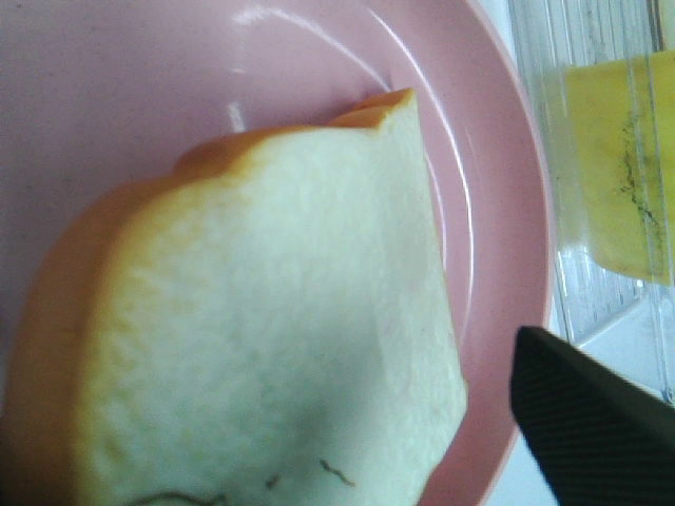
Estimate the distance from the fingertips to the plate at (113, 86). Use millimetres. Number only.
86

